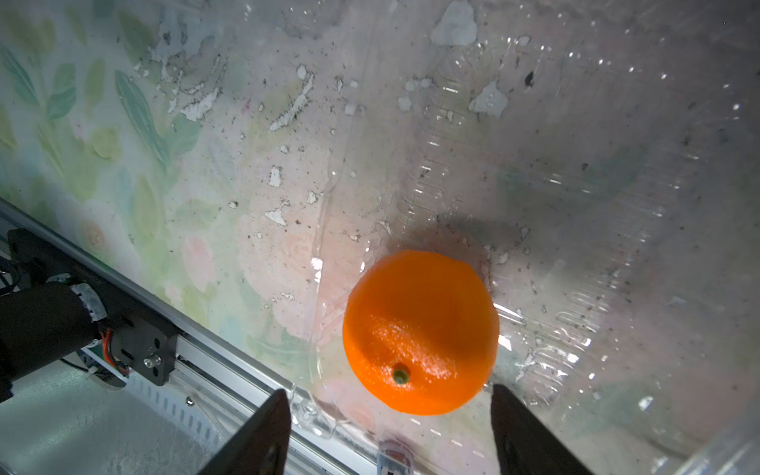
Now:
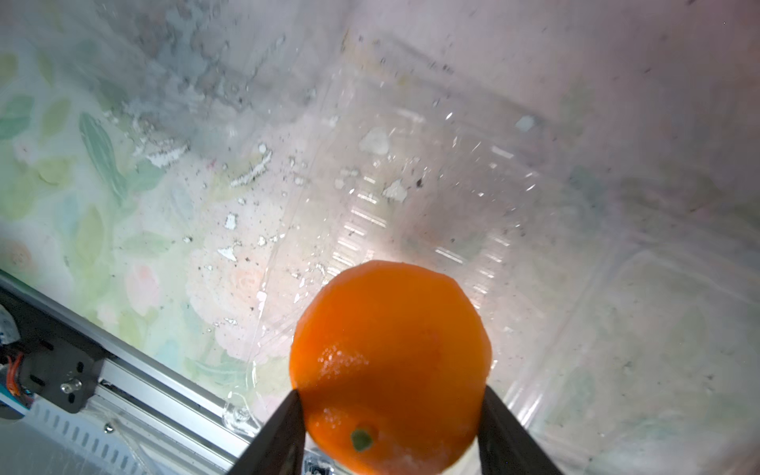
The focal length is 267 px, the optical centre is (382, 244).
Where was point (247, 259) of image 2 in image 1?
[298, 222]
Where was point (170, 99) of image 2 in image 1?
[193, 32]
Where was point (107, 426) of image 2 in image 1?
[188, 400]
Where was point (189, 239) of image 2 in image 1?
[234, 203]
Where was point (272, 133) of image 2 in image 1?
[311, 47]
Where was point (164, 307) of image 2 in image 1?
[220, 282]
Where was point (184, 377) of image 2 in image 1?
[249, 356]
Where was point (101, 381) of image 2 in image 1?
[178, 357]
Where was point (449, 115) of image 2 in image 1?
out of view
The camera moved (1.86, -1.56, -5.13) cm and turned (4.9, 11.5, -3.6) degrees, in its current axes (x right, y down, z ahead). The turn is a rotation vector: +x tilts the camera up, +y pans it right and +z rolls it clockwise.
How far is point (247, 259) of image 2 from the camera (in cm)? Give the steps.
Match in image 1: (298, 222)
Lens distortion: small
Without the rotation = (298, 222) rotated by (-4.9, -11.5, 3.6) degrees = (236, 237)
Disparity in y = 237 - 259 = -22 px
Pixels from centre = 237 - 244 = -7 px
Depth = (focal length * move down - pixels from centre * move ahead) / disparity = (267 * (-1.56) - (-7) * (-5.13)) / (-22) = (-416.52 - 35.91) / (-22) = -452.43 / (-22) = 20.6 cm
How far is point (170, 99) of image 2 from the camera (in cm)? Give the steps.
Match in image 1: (193, 32)
Lens distortion: small, but non-square pixels can throw off triangulation
Depth ≈ 20.0 cm
